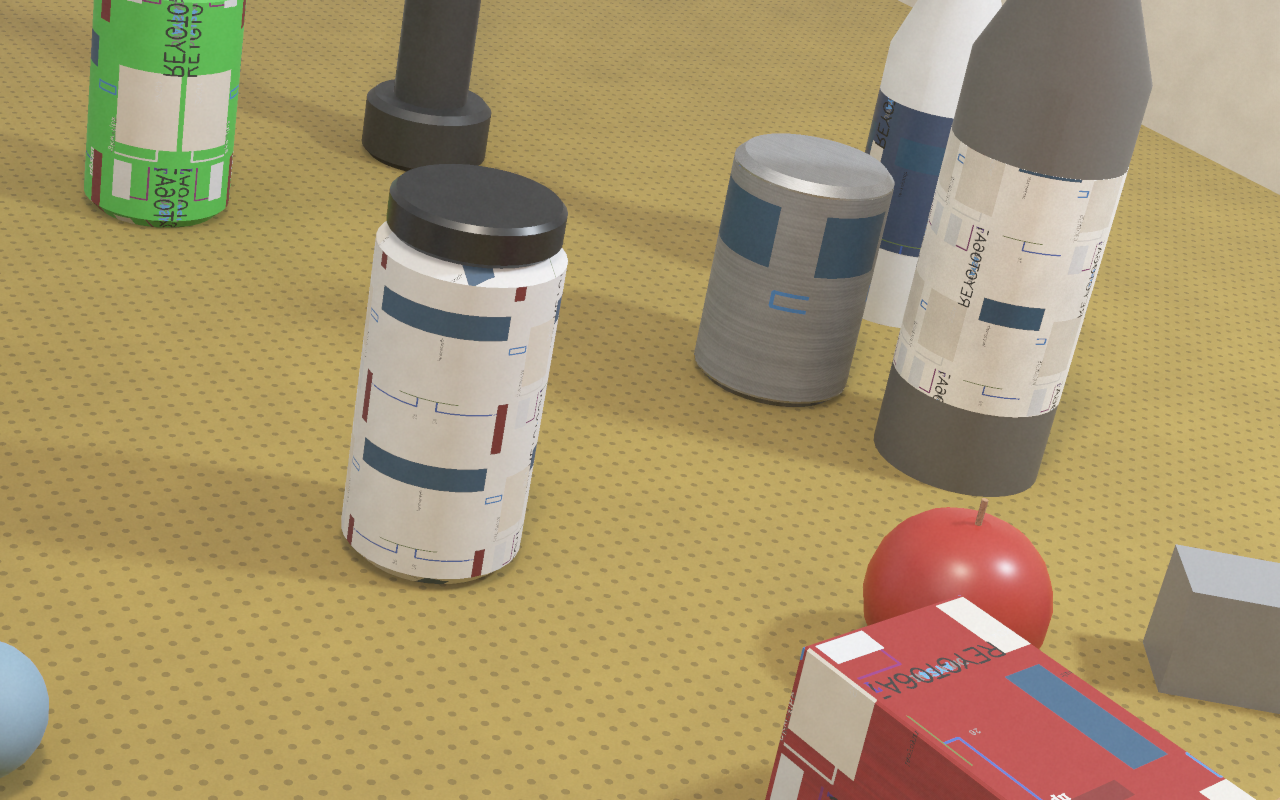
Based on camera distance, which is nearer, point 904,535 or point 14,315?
point 904,535

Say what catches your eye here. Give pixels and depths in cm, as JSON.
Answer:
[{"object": "can", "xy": [792, 269], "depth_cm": 88.8}]

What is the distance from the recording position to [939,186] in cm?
85.0

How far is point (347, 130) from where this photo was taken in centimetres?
115.5

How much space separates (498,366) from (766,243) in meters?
0.229

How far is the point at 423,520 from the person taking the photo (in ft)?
2.349

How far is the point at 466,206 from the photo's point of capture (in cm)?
68.5

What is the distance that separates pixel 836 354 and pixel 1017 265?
0.117 metres

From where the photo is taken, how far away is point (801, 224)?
2.884 ft

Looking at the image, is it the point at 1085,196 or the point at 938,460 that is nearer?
the point at 1085,196

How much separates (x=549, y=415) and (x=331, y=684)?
9.17 inches

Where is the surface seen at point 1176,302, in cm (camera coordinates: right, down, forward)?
(30.7, -5.6, 113.7)

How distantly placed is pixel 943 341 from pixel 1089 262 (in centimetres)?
6.9

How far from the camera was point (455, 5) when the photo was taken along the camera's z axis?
1083 mm

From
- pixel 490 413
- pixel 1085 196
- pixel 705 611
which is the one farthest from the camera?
pixel 1085 196

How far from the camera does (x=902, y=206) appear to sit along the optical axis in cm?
100.4

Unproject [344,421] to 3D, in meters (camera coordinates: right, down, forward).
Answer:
(-0.124, 0.009, 0.836)

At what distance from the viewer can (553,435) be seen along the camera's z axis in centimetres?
85.8
